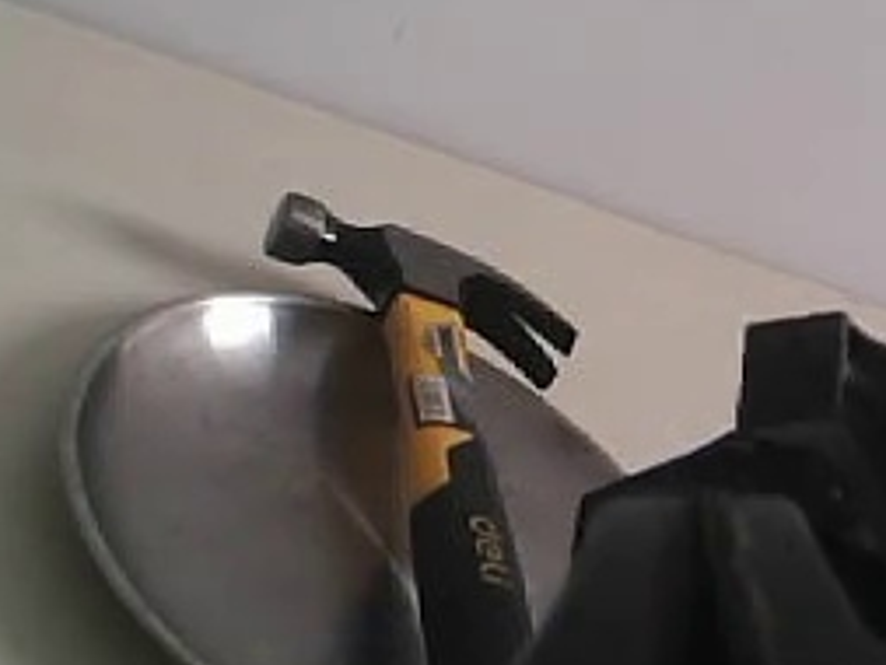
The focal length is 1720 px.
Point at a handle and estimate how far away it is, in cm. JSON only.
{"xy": [474, 617], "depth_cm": 43.8}
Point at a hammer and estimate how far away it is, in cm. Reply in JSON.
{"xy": [428, 292], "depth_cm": 56.7}
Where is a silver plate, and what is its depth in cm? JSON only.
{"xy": [225, 453], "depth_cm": 49.1}
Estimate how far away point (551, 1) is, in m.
0.719
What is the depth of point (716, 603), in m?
0.099
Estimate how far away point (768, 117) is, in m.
0.778
